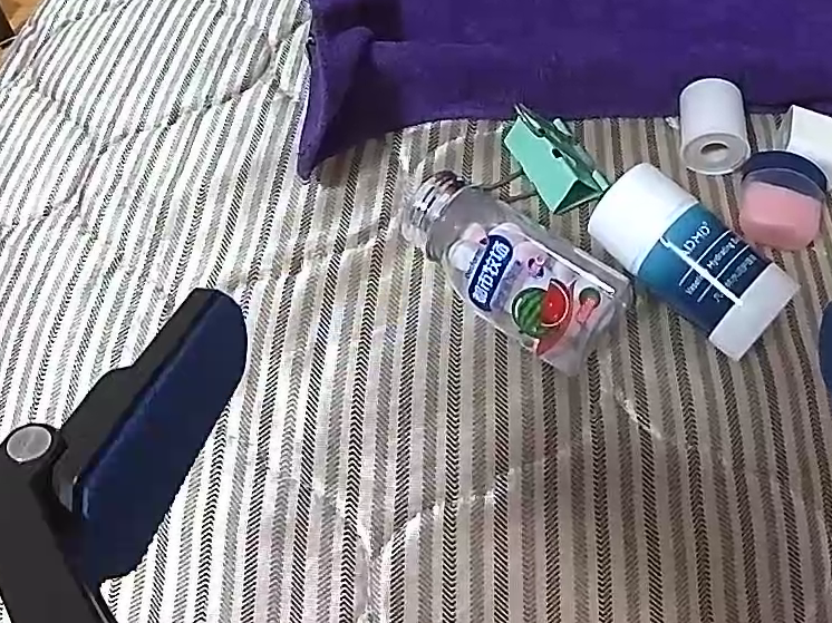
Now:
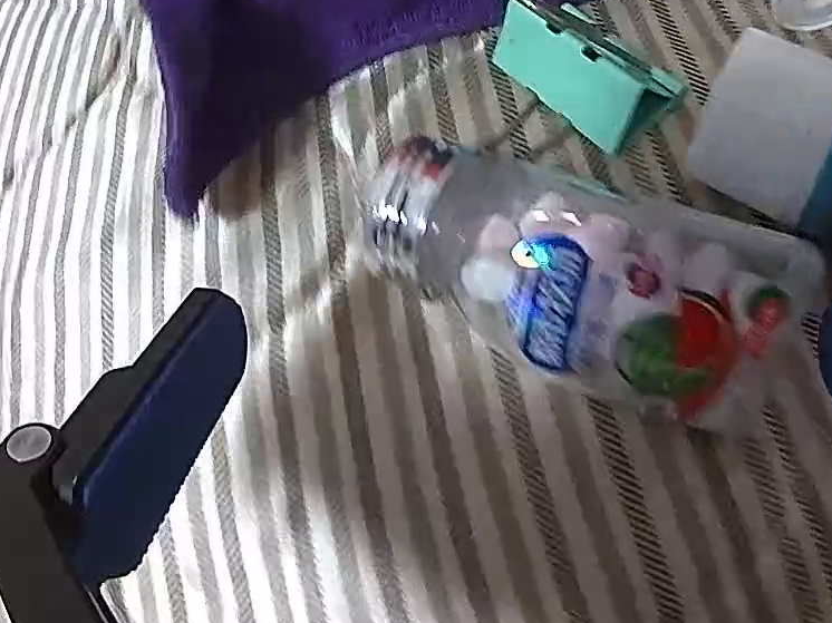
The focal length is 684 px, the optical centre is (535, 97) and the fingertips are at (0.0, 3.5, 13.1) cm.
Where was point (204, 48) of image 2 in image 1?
[342, 91]
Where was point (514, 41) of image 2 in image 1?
[517, 133]
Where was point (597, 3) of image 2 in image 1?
[578, 123]
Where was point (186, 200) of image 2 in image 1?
[307, 170]
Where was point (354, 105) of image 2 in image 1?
[416, 143]
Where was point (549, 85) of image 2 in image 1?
[529, 164]
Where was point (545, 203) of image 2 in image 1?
[506, 225]
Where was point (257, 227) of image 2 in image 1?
[341, 195]
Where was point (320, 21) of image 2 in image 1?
[412, 93]
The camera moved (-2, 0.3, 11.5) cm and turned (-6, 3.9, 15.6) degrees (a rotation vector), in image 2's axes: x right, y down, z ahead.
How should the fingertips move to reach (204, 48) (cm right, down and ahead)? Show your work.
In image 1: (342, 91)
Lens distortion: too large to triangulate
Depth by eye ≈ 13.7 cm
Right of the camera ≈ -7.2 cm
Down from the camera ≈ -1.1 cm
Offset = (right, down, depth) - fingertips = (-7.2, -1.1, 13.7) - (0.0, 3.5, 13.1) = (-7.2, -4.6, 0.6) cm
Between the fingers? no
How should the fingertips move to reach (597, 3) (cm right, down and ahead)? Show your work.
In image 1: (578, 123)
Lens distortion: small
Corrected for the turn = (578, 123) rotated by (6, -3.9, -15.6) degrees = (528, 46)
Disparity in x = 528 - 597 = -69 px
Pixels from centre = 528 - 535 = -7 px
Depth = (focal length × move right - pixels from centre × move ahead) / disparity = (684 × (-2) - (-7) × 11.5) / (-69) = (-1368 - (-80.5)) / (-69) = -1287.5 / (-69) = 18.7 cm
Right of the camera = (x - centre x) × depth / focal length = (597 - 535) × 18.7 / 684 = 1.7 cm
Down from the camera = (y - centre y) × depth / focal length = (3 - 97) × 18.7 / 684 = -2.6 cm
Offset = (right, down, depth) - fingertips = (1.7, -2.6, 18.7) - (0.0, 3.5, 13.1) = (1.7, -6.1, 5.6) cm
Between the fingers? no
